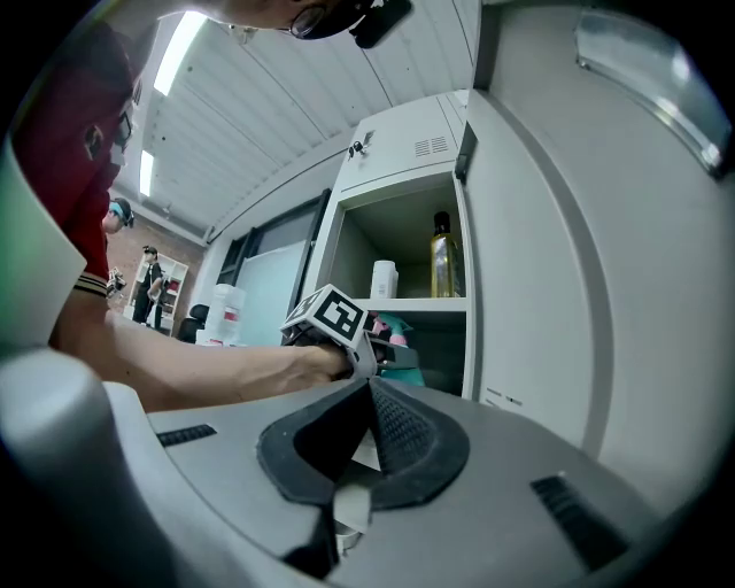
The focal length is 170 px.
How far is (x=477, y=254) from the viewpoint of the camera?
19.3 cm

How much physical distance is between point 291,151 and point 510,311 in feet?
7.860

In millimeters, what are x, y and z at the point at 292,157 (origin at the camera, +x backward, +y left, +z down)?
(-1650, 899, -1593)

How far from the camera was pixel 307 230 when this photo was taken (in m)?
1.813

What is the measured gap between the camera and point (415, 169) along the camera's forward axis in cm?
28.7

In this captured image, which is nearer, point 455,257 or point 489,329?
point 489,329

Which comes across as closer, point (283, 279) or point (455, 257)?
point (455, 257)

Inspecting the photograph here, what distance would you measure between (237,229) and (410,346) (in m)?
3.569

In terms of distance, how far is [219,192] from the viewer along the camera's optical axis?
6.799ft

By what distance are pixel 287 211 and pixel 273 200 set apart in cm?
24.5

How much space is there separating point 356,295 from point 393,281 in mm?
130

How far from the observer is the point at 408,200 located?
1.077ft

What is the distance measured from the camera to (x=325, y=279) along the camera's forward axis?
0.326m

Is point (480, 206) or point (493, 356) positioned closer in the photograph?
point (493, 356)

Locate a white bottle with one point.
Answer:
(383, 278)

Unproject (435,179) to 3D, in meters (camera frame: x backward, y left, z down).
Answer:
(-0.270, -0.122, -0.204)

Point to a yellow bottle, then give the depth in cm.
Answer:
[442, 260], 30.5 cm

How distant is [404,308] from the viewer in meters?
0.276

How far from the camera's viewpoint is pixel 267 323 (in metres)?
1.632

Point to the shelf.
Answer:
[418,304]
